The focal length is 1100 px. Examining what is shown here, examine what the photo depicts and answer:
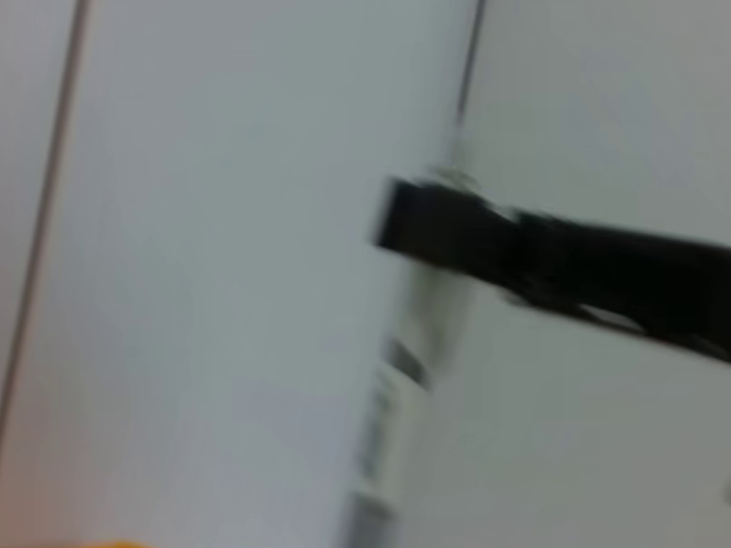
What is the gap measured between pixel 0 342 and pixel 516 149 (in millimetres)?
446

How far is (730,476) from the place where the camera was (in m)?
0.71

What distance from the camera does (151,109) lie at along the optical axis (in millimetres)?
515

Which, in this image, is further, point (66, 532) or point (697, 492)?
point (697, 492)

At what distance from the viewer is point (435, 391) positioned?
2.661ft

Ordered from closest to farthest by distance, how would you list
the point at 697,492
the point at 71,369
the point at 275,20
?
the point at 71,369, the point at 275,20, the point at 697,492

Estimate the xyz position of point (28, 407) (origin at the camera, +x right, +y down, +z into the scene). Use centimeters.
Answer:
(-14.7, 5.9, 47.9)

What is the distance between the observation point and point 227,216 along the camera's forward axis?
1.914 ft

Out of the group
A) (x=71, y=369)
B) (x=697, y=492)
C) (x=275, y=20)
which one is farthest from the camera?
(x=697, y=492)

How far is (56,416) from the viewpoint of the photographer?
49.6cm

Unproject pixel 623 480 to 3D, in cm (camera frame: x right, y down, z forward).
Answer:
(17.2, 13.8, 74.2)

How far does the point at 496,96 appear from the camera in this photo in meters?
0.81

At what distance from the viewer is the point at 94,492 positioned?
1.732ft

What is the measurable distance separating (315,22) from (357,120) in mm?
81

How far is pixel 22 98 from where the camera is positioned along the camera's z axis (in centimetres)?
44.8

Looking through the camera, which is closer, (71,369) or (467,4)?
(71,369)

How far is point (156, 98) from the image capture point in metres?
0.52

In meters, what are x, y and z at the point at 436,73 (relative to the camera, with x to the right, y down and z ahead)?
(0.050, -0.141, 0.773)

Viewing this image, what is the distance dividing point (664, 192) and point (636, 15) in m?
0.13

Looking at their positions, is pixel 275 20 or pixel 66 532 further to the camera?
pixel 275 20

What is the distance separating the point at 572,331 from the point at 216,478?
282 millimetres

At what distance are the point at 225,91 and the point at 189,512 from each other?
0.23 metres

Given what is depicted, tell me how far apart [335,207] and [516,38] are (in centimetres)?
22.2
